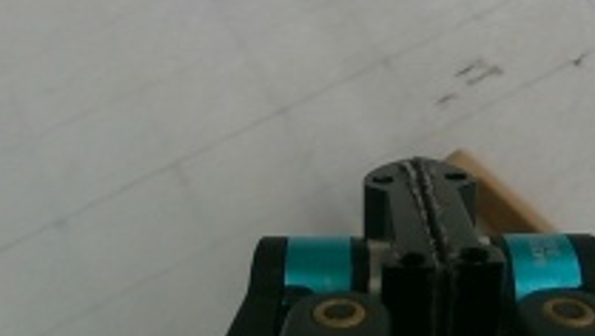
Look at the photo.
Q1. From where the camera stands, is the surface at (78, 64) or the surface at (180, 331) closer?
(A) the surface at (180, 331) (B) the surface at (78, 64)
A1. (A)

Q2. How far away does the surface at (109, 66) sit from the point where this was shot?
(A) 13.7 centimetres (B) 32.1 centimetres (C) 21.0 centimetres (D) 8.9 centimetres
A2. (A)

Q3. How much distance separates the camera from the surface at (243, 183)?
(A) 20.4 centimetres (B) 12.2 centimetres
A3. (B)

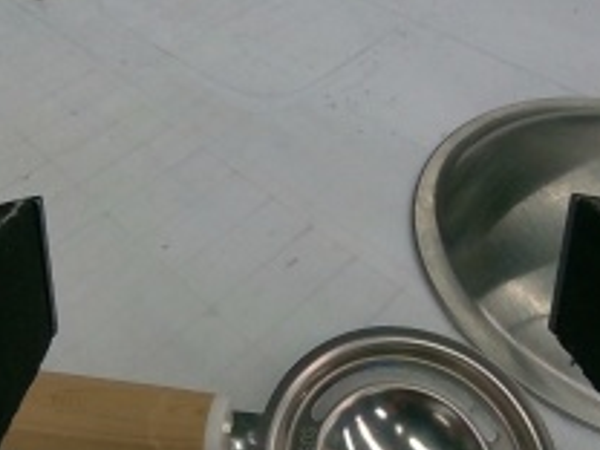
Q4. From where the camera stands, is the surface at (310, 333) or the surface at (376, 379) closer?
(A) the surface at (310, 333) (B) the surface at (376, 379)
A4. (B)

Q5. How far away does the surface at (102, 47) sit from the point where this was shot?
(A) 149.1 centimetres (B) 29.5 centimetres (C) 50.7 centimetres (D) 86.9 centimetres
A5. (B)

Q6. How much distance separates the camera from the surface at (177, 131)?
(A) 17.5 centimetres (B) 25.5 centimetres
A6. (B)

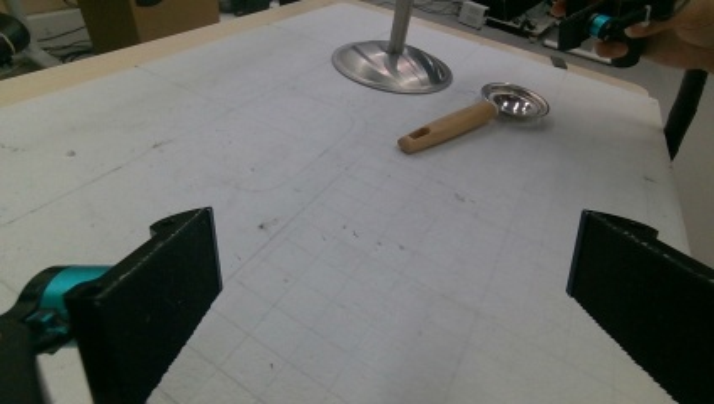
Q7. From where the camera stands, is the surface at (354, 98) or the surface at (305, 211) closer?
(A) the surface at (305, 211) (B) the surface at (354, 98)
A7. (A)

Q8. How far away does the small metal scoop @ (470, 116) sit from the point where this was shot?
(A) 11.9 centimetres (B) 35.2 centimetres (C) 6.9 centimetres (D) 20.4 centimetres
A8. (B)

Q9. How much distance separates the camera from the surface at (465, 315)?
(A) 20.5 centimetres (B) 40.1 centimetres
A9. (A)

